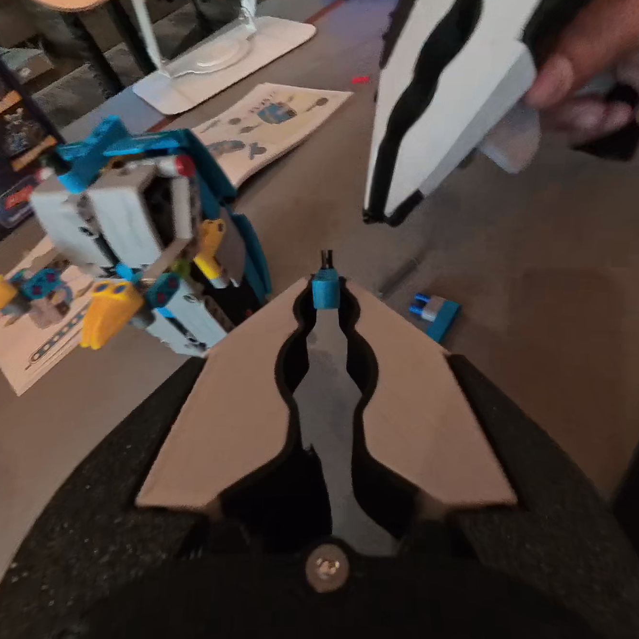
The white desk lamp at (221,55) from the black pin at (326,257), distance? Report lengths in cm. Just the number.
48.1

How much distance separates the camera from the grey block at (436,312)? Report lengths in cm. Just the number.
20.0

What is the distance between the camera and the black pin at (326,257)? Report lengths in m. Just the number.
0.159

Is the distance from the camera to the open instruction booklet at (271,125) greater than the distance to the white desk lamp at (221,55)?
no

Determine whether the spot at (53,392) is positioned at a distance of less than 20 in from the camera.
yes

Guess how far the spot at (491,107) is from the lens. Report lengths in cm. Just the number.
12.1

